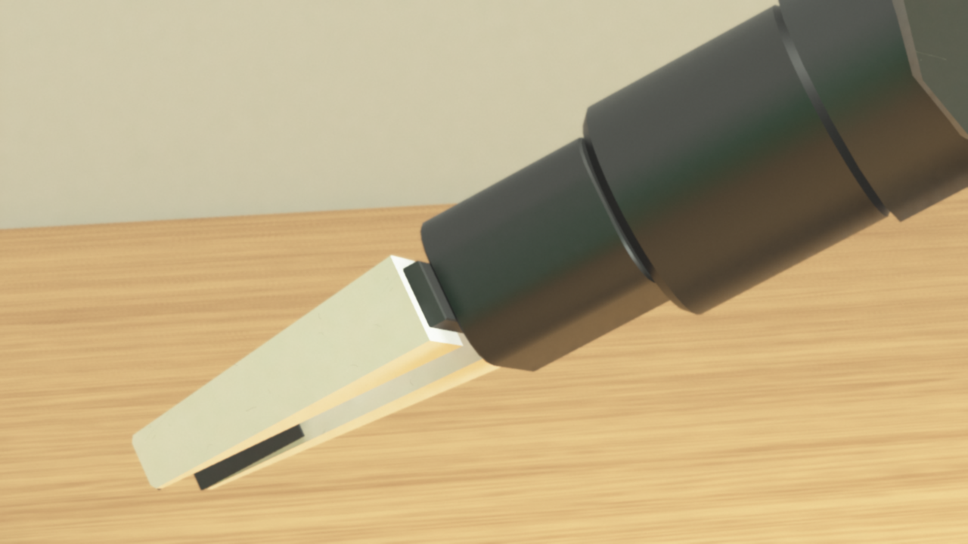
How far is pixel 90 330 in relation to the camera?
3054 mm

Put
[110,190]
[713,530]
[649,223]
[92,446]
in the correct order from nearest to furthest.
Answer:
[649,223]
[713,530]
[92,446]
[110,190]

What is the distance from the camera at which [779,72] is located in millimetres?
836

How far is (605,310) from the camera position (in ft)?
2.837

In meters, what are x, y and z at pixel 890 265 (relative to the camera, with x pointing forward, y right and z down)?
(3.352, 0.458, -0.007)

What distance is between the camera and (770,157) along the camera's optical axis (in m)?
0.835

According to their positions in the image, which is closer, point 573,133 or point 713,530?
point 713,530

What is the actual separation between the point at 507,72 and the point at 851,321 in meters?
1.422

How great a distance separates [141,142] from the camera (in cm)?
416.1

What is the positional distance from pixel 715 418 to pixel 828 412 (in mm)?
92

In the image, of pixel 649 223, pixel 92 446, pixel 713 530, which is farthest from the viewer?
pixel 92 446

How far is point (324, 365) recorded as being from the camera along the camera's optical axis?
865mm

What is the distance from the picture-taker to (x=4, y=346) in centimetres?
296.0

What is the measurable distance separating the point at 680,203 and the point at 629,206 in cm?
1.5

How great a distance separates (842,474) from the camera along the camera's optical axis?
2141 mm

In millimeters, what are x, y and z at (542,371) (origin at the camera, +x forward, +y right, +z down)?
(2672, 53, 89)

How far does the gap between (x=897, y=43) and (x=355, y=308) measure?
0.172 metres

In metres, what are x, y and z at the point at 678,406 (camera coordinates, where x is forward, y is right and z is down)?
(2.455, 0.161, 0.112)

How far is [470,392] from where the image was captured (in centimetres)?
256.8

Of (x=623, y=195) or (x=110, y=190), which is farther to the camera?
(x=110, y=190)

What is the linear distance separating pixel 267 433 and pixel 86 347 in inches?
81.75

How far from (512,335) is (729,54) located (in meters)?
0.102
